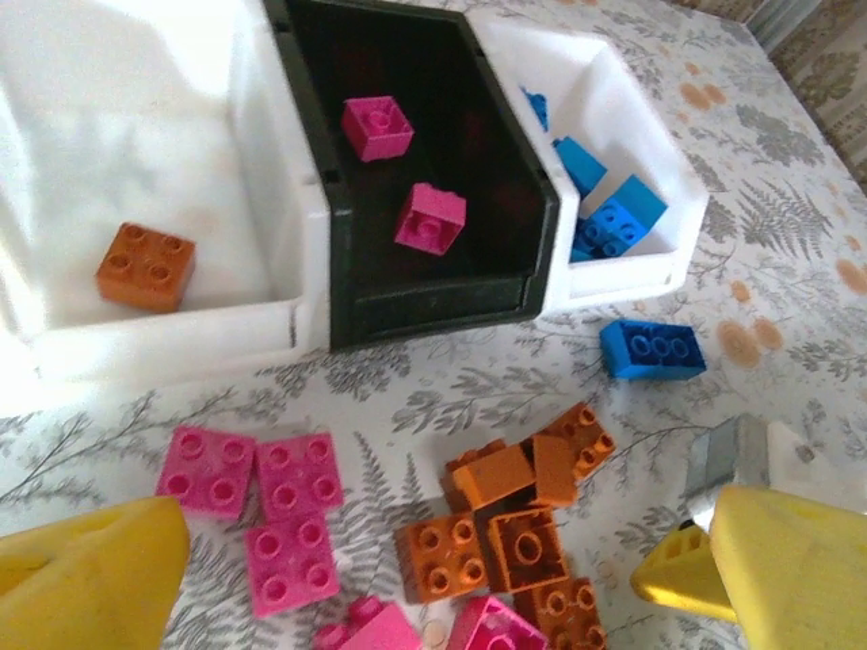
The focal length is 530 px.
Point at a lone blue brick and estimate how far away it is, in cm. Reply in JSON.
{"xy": [653, 350], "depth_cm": 32.5}
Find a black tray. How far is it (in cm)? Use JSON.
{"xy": [434, 306], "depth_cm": 25.6}
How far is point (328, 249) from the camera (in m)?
0.21
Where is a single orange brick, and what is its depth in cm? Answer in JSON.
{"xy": [145, 266], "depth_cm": 22.8}
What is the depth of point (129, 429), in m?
0.22
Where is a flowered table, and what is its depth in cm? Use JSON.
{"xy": [405, 393], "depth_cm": 27.2}
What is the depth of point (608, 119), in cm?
37.1
